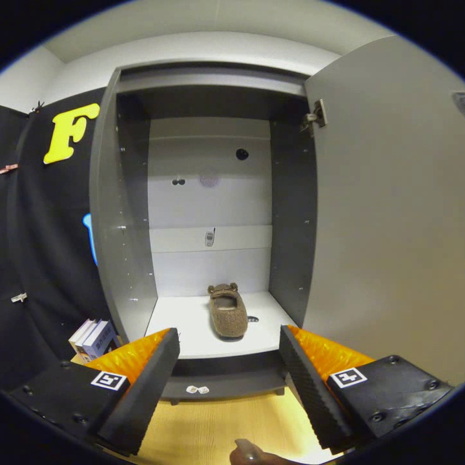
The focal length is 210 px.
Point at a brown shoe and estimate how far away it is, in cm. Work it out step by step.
Location: (227, 311)
Endpoints: (209, 314), (245, 309)
Span in pixels = √((245 − 209)² + (314 − 309)²) = 36 px
Actual span ≈ 7.4 cm
Distance from the camera = focal length × actual span / span in pixels = 210 × 7.4 / 36 = 43.2 cm
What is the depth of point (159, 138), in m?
0.501
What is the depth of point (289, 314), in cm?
46.1
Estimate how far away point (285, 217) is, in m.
0.487
